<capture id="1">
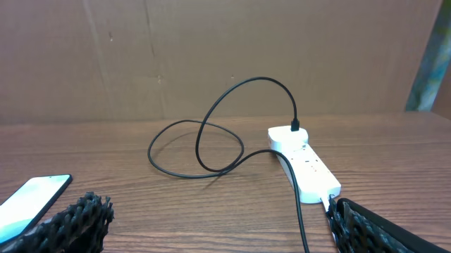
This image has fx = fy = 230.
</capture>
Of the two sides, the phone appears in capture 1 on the left.
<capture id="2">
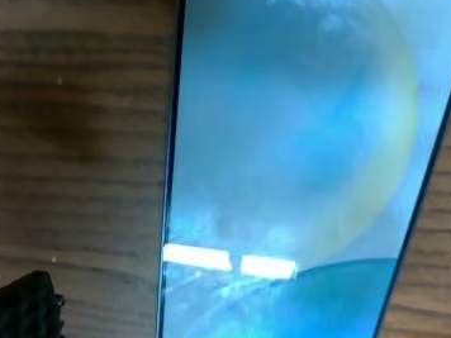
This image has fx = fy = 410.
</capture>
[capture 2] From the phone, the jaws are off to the left as seen in the photo.
